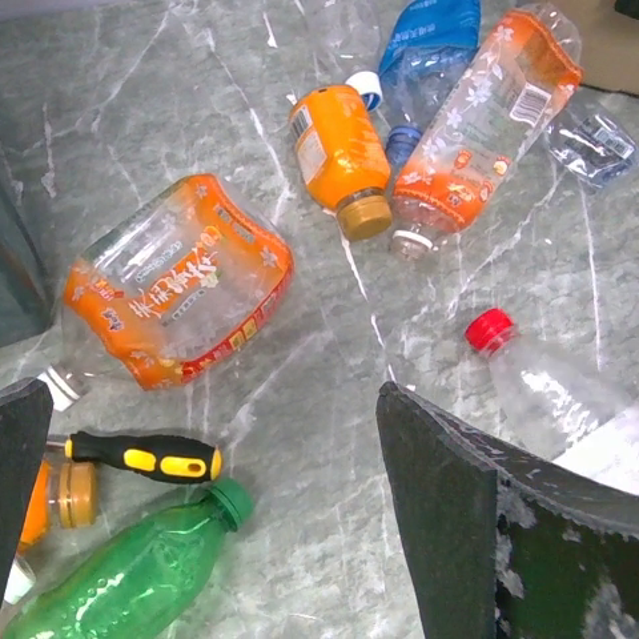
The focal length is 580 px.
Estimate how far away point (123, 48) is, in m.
0.548
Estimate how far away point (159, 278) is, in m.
0.400
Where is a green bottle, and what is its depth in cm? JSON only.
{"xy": [129, 591], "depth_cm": 31.9}
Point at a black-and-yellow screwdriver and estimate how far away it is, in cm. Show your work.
Location: (168, 458)
Opposite edges: (63, 450), (221, 463)
Span in pixels = √((221 - 63)² + (463 - 450)²) = 159 px
Real span ≈ 10.5 cm
Depth = focal length · real span / span in pixels = 580 · 10.5 / 159 = 38.3 cm
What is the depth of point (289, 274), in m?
0.403
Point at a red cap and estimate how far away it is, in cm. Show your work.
Location: (493, 322)
Opposite edges: (473, 346), (505, 314)
Span in pixels = √((505 - 473)² + (346 - 314)²) = 45 px
Real span ≈ 3.1 cm
Depth = focal length · real span / span in pixels = 580 · 3.1 / 45 = 40.0 cm
